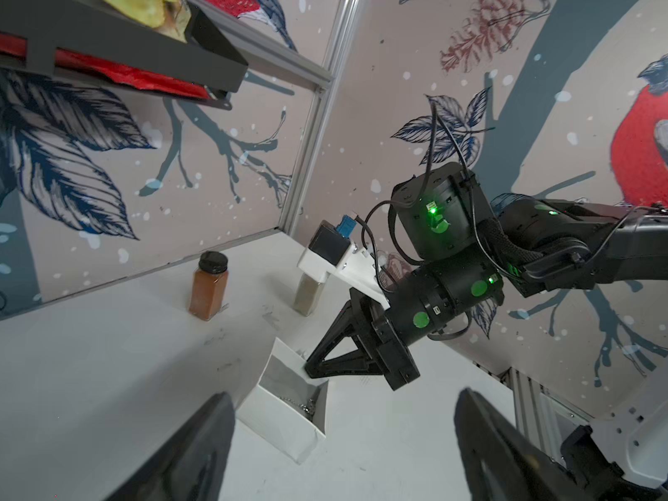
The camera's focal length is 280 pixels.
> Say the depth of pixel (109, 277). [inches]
Maybe 20.3 in.
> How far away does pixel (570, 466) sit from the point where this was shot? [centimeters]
Around 38.5 cm.
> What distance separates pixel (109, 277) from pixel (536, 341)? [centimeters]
Best guess: 91.0 cm.
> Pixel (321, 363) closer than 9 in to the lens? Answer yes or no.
no
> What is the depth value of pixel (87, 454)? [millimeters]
I'd say 304 mm.
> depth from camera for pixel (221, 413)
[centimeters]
About 8.9 cm from the camera.
